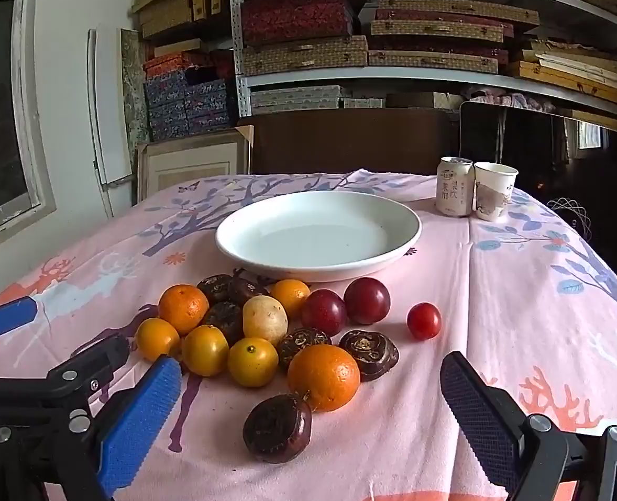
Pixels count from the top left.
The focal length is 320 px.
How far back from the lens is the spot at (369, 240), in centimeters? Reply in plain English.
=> The depth of the spot at (369, 240) is 40.6 cm.
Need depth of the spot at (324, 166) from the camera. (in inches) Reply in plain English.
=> Relative to the camera, the spot at (324, 166) sits at a depth of 50.8 in.
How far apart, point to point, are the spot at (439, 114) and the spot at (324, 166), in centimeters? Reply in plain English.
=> The segment joining the spot at (439, 114) and the spot at (324, 166) has a length of 51.1 cm.
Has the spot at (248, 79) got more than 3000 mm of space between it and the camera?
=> no
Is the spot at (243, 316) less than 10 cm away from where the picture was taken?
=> no
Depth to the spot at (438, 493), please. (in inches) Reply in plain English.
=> The spot at (438, 493) has a depth from the camera of 4.9 in.
